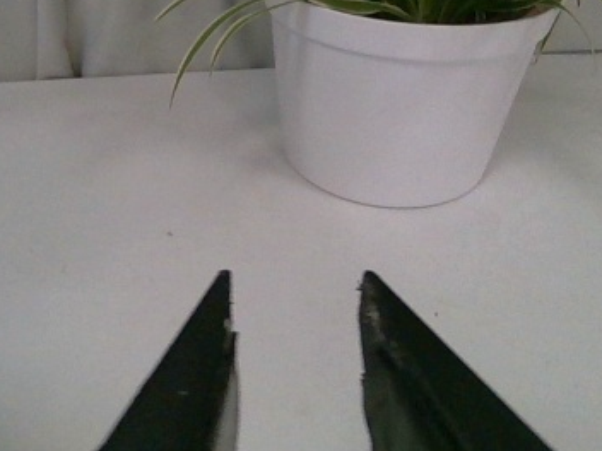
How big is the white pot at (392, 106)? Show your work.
Actual span ≈ 13.9 cm
Opposite edges: (279, 102), (508, 109)
Span in the image = sqrt((508 - 279)^2 + (109 - 102)^2) = 229 px
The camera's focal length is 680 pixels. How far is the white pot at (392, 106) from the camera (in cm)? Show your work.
Depth = focal length * actual span / span in the image = 680 * 13.9 / 229 = 41.3 cm
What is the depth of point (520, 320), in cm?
34.9
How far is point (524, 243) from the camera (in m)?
0.402
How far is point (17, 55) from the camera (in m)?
0.568
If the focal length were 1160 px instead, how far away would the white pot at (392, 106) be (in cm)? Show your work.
Depth = focal length * actual span / span in the image = 1160 * 13.9 / 229 = 70.4 cm
